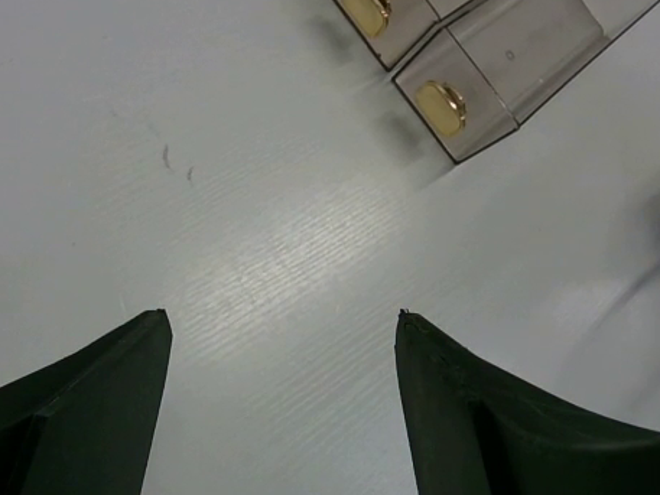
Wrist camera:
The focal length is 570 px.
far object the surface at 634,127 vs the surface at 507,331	the surface at 634,127
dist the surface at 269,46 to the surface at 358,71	2.6 in
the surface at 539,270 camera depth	16.4 in
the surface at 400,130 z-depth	15.7 in
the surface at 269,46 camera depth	14.7 in
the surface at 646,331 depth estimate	17.4 in
